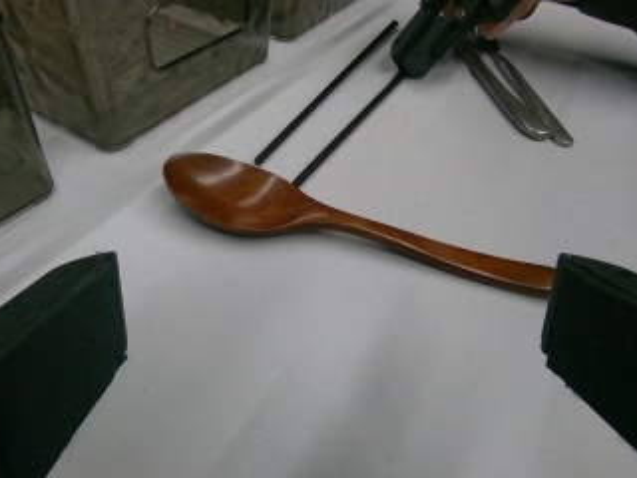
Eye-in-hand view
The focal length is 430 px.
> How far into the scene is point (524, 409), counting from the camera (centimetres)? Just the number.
16.0
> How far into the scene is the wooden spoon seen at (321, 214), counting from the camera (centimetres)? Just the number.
19.5
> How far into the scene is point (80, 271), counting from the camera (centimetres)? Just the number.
7.2
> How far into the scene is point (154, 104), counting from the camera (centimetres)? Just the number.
22.6
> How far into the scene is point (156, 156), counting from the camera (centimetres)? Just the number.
22.4
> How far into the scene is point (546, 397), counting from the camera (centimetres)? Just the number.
16.4
